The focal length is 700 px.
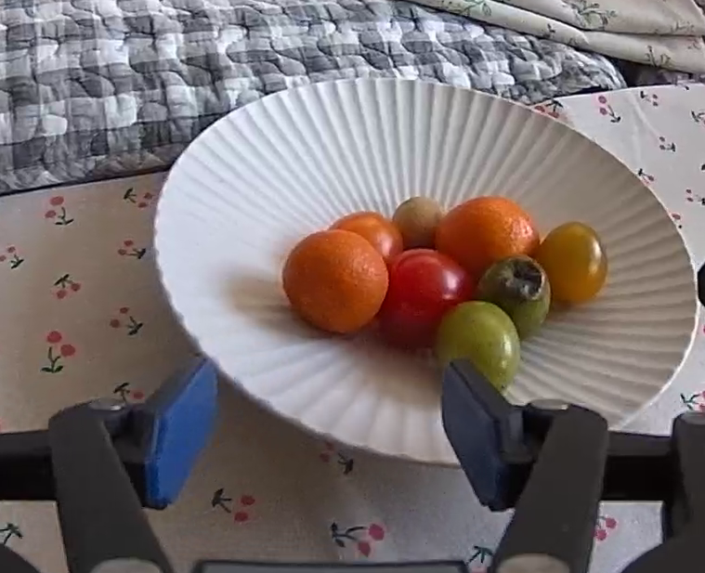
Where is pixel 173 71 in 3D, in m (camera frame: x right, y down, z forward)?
(-0.092, -0.109, 0.333)

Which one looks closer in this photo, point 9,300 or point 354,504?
point 354,504

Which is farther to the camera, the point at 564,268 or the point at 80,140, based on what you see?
the point at 80,140

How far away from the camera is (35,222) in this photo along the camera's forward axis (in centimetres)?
29.5

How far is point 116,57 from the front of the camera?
324 mm

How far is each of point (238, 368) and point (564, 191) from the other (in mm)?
184

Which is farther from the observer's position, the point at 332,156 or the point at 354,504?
the point at 332,156

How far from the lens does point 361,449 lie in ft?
0.63

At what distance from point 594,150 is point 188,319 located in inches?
8.37

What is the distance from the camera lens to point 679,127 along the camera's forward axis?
1.293 feet

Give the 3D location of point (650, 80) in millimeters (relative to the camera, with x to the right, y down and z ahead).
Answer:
(210, -139, 435)

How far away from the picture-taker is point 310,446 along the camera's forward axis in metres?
0.24

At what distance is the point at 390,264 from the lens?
0.852ft

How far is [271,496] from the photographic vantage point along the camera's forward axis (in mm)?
222

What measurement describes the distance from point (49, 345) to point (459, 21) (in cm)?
30.4

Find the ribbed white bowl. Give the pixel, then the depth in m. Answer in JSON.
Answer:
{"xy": [244, 180], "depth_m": 0.291}

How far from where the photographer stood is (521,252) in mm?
266

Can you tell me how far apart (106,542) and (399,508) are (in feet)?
0.56
